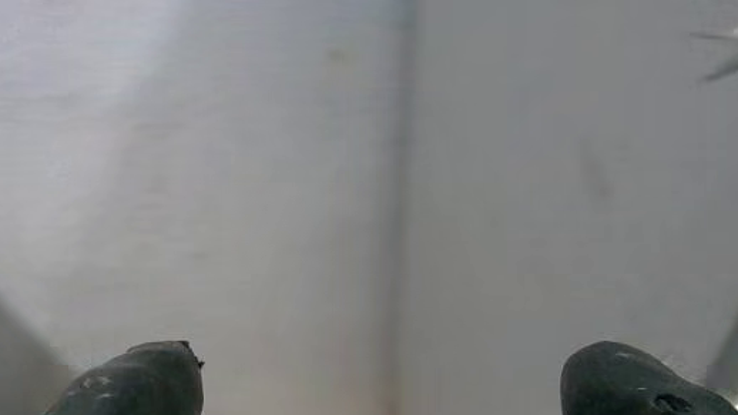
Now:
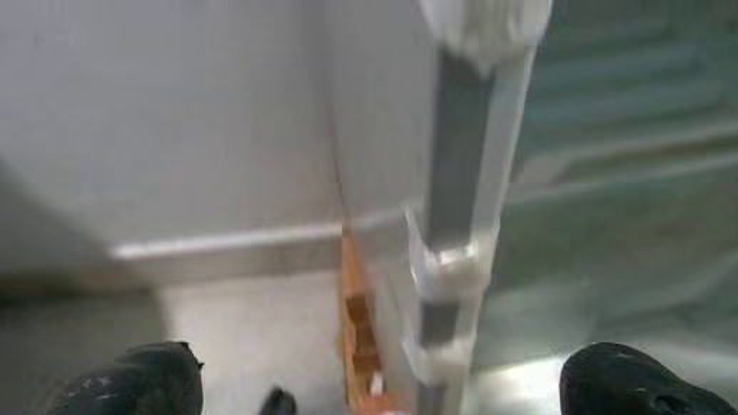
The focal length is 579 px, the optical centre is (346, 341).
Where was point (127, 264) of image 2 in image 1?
out of view
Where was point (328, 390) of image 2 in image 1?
out of view
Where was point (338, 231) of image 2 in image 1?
out of view
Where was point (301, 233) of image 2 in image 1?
out of view
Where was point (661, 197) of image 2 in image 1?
out of view
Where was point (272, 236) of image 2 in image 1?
out of view
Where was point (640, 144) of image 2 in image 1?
out of view
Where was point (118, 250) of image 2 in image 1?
out of view
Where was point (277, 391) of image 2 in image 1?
out of view
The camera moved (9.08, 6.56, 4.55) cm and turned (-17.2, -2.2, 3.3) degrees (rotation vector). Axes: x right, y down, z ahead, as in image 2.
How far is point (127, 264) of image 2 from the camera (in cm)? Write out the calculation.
In image 1: out of view, so can't triangulate
Estimated depth: about 84.1 cm
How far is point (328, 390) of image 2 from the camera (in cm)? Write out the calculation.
In image 1: out of view, so can't triangulate
Estimated depth: about 78.9 cm
